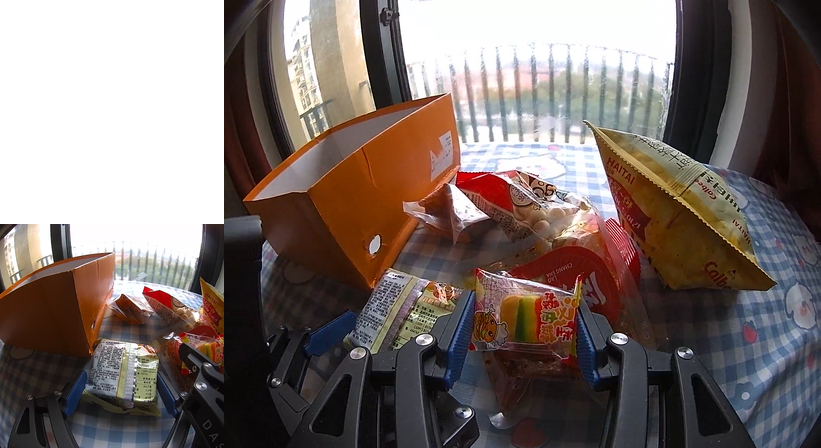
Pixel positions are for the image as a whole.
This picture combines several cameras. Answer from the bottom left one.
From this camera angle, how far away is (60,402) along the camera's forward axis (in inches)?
2.43

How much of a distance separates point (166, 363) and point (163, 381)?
0.04m

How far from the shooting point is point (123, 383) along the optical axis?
0.09 metres

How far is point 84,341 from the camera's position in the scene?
4.58 inches

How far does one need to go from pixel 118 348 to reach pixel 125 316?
71mm

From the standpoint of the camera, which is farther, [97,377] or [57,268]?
[57,268]

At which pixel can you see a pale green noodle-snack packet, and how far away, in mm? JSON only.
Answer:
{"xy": [119, 375], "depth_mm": 99}

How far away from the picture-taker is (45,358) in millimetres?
144

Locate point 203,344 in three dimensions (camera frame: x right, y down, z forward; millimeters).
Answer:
(97, 7, 81)

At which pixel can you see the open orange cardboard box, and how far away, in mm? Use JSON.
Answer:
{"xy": [42, 313], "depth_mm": 89}

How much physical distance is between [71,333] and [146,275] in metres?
0.56

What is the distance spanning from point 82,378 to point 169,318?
152 millimetres

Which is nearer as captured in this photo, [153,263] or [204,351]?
[204,351]

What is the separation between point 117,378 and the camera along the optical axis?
0.10 metres

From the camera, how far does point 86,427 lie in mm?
81

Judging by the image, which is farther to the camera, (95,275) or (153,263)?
(153,263)

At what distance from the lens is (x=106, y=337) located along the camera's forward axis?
0.17 metres

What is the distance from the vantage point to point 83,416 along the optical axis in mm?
90

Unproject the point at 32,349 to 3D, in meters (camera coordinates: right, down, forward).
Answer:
(-0.147, 0.021, 0.154)
